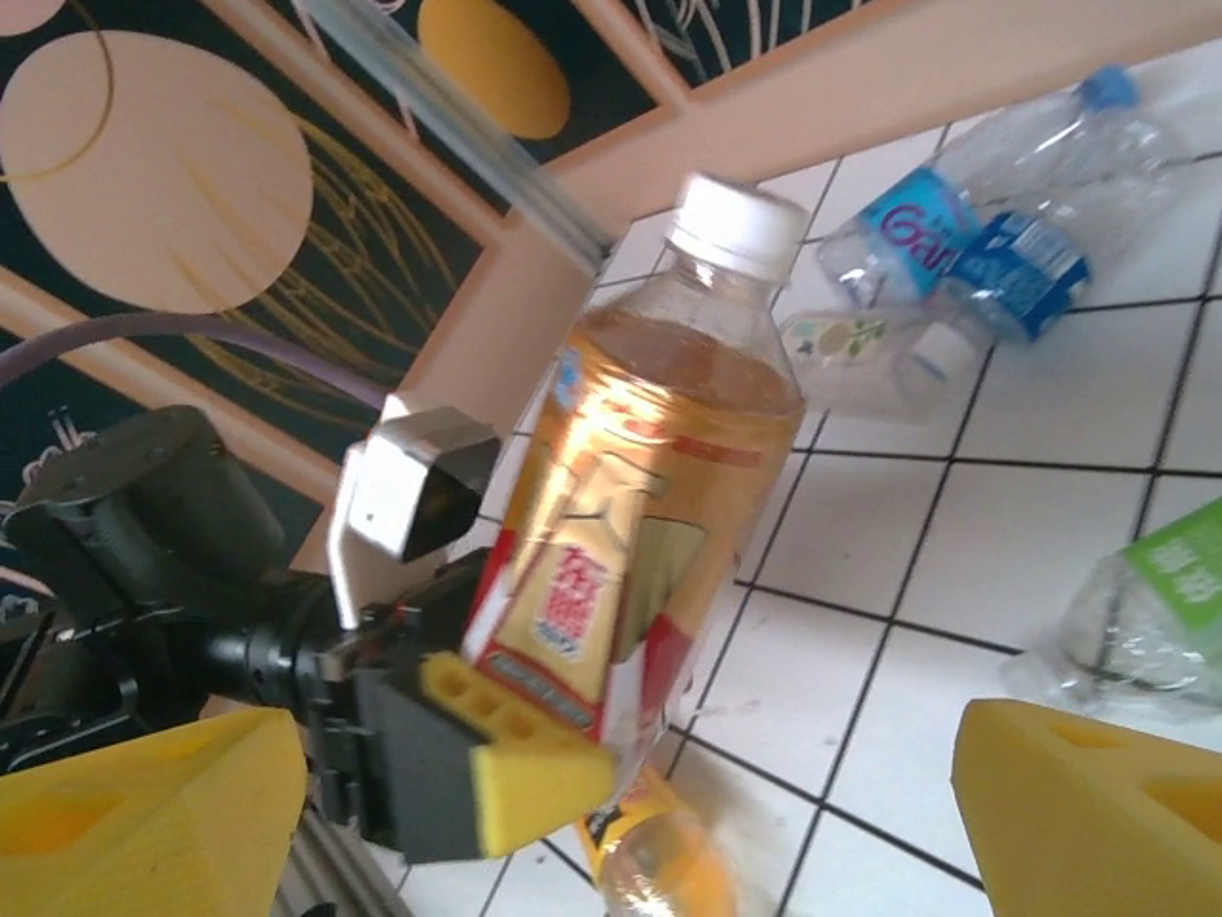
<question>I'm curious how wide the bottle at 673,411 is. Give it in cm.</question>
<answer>About 6.0 cm</answer>
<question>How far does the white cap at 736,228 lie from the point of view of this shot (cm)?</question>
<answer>About 18.0 cm</answer>
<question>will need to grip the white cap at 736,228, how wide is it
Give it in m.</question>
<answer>About 0.020 m</answer>
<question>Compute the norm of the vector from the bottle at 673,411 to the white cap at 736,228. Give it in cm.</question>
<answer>About 4.7 cm</answer>
